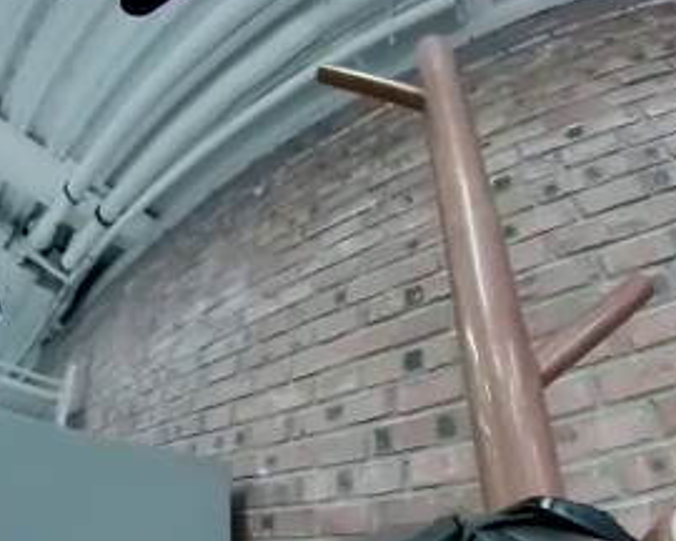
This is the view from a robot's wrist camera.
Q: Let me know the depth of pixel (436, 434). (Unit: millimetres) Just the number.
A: 499
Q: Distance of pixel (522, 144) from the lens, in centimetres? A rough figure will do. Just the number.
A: 67
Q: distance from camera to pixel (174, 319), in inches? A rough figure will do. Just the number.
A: 49
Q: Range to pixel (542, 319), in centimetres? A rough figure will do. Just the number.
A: 48
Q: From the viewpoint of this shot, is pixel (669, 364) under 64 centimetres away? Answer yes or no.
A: Yes
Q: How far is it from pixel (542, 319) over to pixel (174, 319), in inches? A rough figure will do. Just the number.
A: 45
